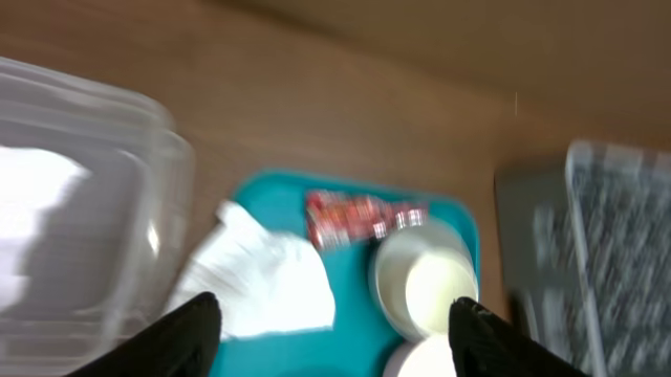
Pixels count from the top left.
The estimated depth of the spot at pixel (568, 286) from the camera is 14.4 in.
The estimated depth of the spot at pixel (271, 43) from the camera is 15.3 in.
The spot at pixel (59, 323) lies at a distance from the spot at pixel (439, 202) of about 15.4 in.
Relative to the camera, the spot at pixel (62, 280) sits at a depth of 11.1 in.
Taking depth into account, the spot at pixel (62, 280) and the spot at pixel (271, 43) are 12.1 in apart.
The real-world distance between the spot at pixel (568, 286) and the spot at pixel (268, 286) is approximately 12.6 in.
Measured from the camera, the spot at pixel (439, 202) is 16.4 in away.
